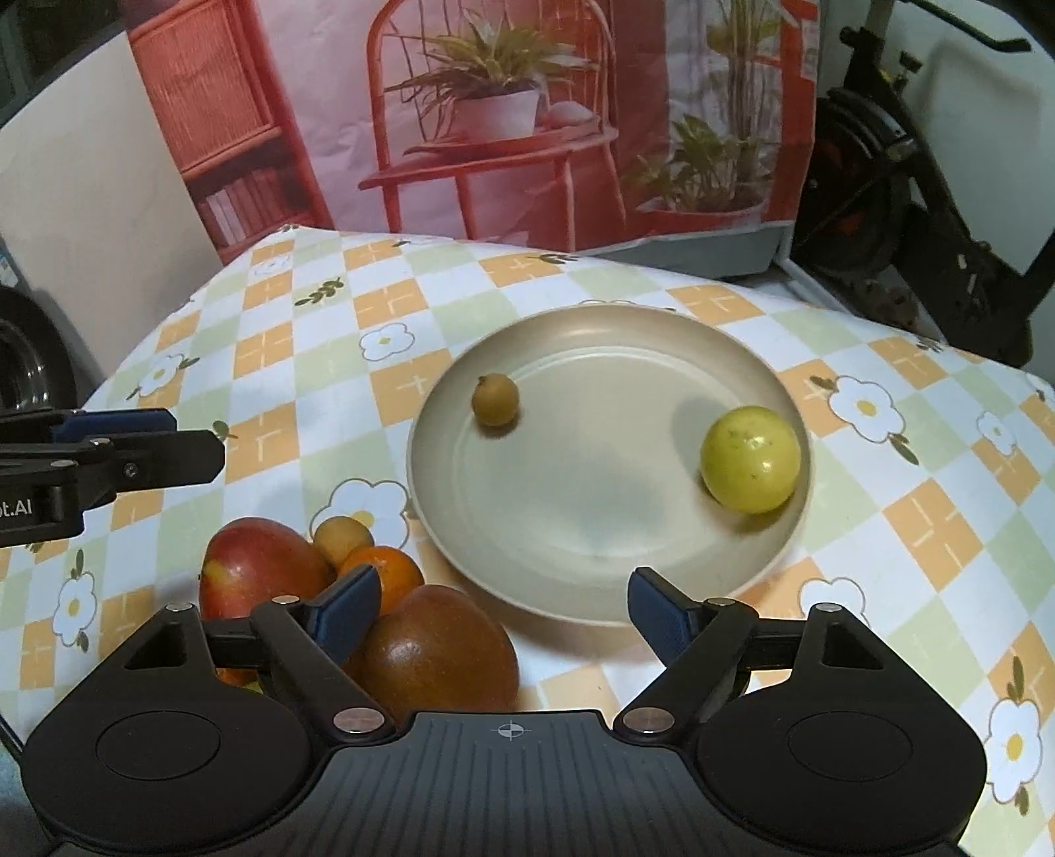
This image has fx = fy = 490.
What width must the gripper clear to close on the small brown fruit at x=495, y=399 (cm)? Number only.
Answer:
2.6
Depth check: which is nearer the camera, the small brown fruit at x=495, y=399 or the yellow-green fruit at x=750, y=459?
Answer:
yellow-green fruit
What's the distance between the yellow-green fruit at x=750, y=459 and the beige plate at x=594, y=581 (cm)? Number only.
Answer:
8.5
